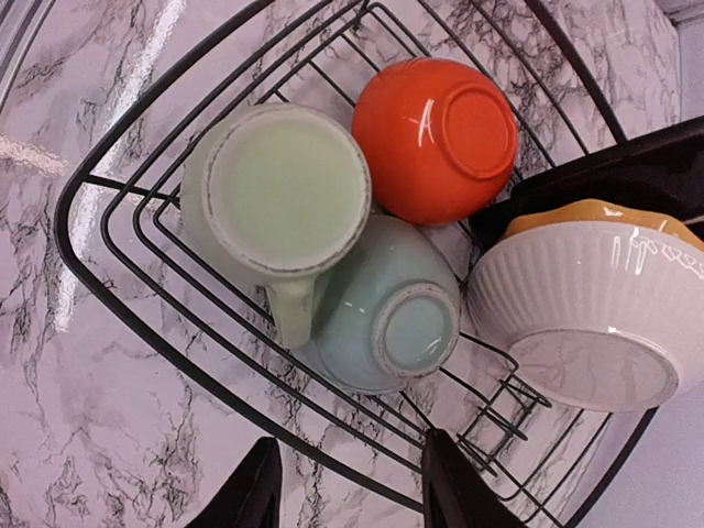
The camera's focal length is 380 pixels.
### Should the TCP slide left or right to align with the rack at (360,33)?
Right

### How far away from the fingertips is the white bowl at (592,303)?
Around 5.7 in

### Is the gap between the fingertips and the mug at (277,186) smaller than 2 in?
No

### What side-to-side motion aligns the claw with the orange cup at (433,125)?
1.8 in right

### Relative to the hand, does the pale blue-green cup at (387,310) fall on the left or right?
Right

